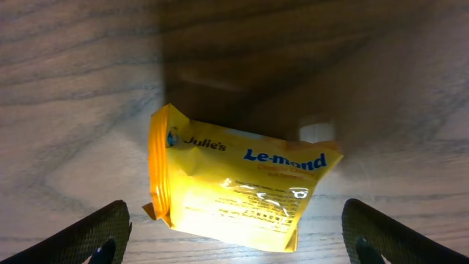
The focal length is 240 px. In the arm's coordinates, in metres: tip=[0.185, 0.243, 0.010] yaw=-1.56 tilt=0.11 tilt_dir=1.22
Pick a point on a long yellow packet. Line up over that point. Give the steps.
Long yellow packet: pixel (235, 178)
Where the gripper would land: (231, 218)
Offset right in the picture ≈ 0.001 m
Offset up in the picture ≈ 0.021 m
Picture right, in the arm's axes = (cos(yaw), sin(yaw)) = (cos(-1.56), sin(-1.56)) = (0.011, -1.000)
Picture up, in the arm's axes = (-sin(yaw), cos(yaw)) = (1.000, 0.011)
Move = offset right · picture right + offset up · picture up = 0.001 · (0.011, -1.000) + 0.021 · (1.000, 0.011) = (0.021, -0.001) m
New position = tip + move = (0.185, 0.243) + (0.021, -0.001) = (0.206, 0.242) m
Distance to move = √(0.021² + (-0.001)²) = 0.021 m
Lined up before the move (within 0.02 m)? 0.021 ≥ 0.02, so no
